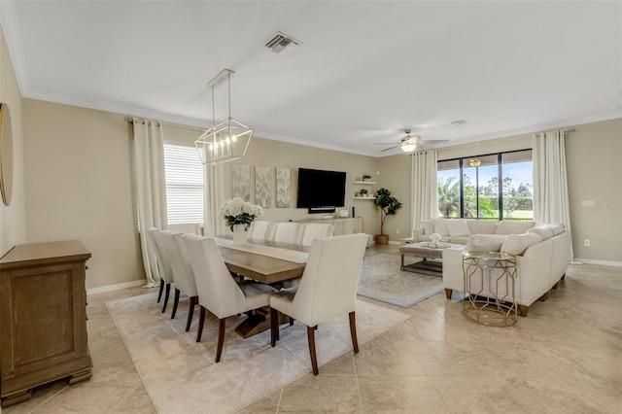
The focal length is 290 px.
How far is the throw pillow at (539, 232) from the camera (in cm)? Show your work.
Endpoints: (526, 232), (553, 235)
Real size ≈ 33.5 cm
Apparent size = √((553 - 526)² + (235 - 232)²) = 27 px
Distance from the camera = focal length × real size / apparent size = 290 × 33.5 / 27 = 359.8 cm
